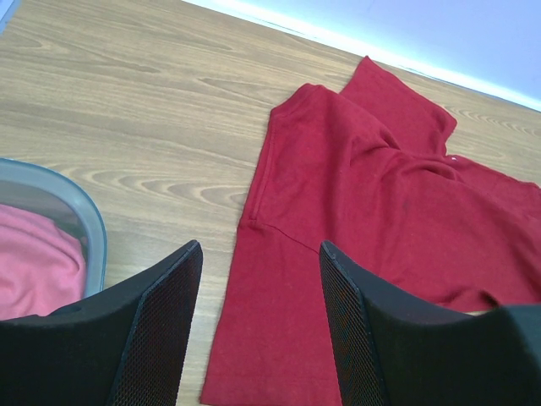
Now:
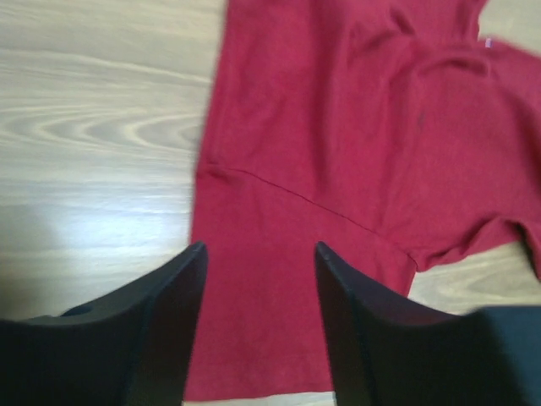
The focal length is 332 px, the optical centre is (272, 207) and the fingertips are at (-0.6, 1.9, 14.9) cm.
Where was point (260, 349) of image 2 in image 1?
[277, 368]
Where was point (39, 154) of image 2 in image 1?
[134, 199]
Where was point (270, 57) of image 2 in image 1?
[296, 154]
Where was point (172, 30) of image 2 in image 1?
[233, 133]
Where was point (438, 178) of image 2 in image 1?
[422, 250]
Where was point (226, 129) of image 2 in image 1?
[264, 197]
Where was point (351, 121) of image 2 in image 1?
[353, 202]
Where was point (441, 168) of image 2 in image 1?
[424, 243]
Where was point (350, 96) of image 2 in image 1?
[352, 184]
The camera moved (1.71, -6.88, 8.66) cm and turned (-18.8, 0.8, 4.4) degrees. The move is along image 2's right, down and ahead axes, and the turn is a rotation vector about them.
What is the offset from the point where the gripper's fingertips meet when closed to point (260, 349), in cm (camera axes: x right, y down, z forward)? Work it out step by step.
Same point in image 1: (277, 368)
Lens distortion: small
Corrected for the turn = (277, 368) rotated by (18.8, -0.8, -4.4) degrees = (279, 248)
Disparity in y = 248 − 349 = -101 px
Pixels from centre = 248 − 207 = 41 px
Depth = (focal length × move down − pixels from centre × move ahead) ÷ disparity = (332 × (-6.88) − 41 × 8.66) ÷ (-101) = (-2284.16 − 355.06) ÷ (-101) = -2639.22 ÷ (-101) = 26.1 cm
Right of the camera = (x − centre x) × depth ÷ focal length = (260 − 272) × 26.1 ÷ 332 = -0.9 cm
Down from the camera = (y − centre y) × depth ÷ focal length = (349 − 207) × 26.1 ÷ 332 = 11.2 cm
From the fingertips = (right, down, depth) − fingertips = (-0.9, 11.2, 26.1) − (-0.6, 1.9, 14.9) = (-0.3, 9.3, 11.2) cm
Between the fingers? no
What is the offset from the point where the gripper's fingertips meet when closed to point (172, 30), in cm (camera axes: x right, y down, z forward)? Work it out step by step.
Same point in image 1: (233, 133)
Lens distortion: small
Corrected for the turn = (233, 133) rotated by (18.8, -0.8, -4.4) degrees = (211, 9)
Disparity in x = 211 − 172 = 39 px
Pixels from centre = 211 − 272 = -61 px
Depth = (focal length × move right − pixels from centre × move ahead) ÷ disparity = (332 × 1.71 − (-61) × 8.66) ÷ 39 = (567.72 − (-528.26)) ÷ 39 = 1095.98 ÷ 39 = 28.1 cm
Right of the camera ≈ -8.6 cm
Down from the camera ≈ -15.1 cm
From the fingertips = (right, down, depth) − fingertips = (-8.6, -15.1, 28.1) − (-0.6, 1.9, 14.9) = (-8.0, -17.0, 13.2) cm
Between the fingers? no
